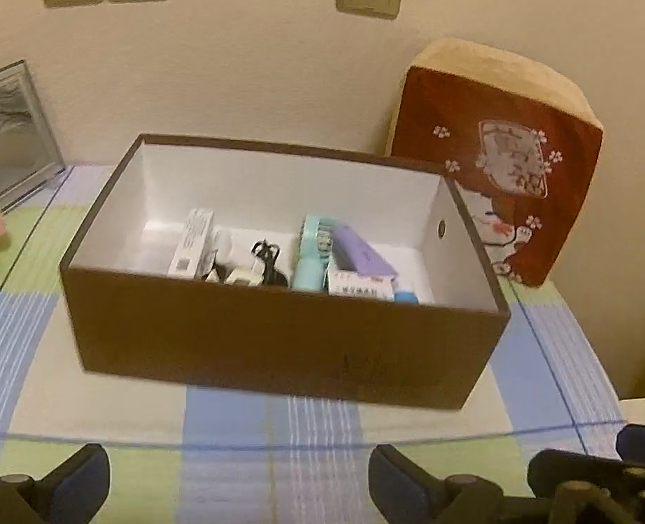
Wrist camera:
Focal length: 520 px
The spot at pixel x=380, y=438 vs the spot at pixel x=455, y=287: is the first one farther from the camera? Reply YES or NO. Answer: NO
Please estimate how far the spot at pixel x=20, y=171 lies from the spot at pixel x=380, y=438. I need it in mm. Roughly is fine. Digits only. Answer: 545
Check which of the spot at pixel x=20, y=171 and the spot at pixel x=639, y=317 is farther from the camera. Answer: spot at pixel x=639, y=317
